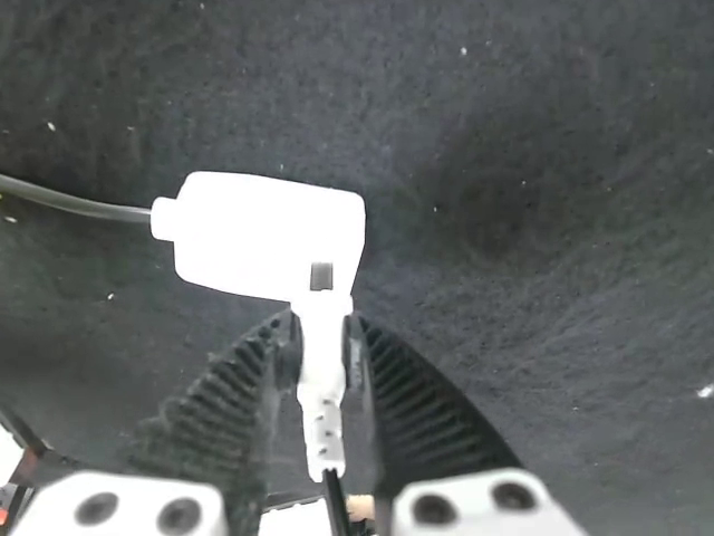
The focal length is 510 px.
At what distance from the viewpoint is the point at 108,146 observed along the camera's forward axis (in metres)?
0.134

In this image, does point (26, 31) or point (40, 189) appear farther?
point (40, 189)

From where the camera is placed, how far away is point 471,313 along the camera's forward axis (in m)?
0.165

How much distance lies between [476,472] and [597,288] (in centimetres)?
9.6

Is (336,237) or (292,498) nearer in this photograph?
(336,237)

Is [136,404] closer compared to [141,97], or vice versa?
[141,97]

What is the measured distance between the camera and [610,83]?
11.5cm

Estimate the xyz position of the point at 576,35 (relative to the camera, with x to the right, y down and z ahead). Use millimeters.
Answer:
(48, -48, 109)

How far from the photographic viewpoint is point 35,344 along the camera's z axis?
0.626 ft

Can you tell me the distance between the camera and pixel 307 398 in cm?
12.3

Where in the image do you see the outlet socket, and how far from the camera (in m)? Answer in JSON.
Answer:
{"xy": [261, 237], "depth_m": 0.137}

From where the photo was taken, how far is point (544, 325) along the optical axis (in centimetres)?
16.7

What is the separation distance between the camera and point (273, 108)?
124 mm

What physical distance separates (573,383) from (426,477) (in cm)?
12.6

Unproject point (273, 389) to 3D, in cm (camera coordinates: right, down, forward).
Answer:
(-1.6, 2.7, 10.8)

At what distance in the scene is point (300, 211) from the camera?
0.136 meters

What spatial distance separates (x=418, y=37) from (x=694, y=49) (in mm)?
60

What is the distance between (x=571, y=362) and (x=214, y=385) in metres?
0.130

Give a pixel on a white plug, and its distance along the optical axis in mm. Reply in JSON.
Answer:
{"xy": [322, 380], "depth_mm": 123}
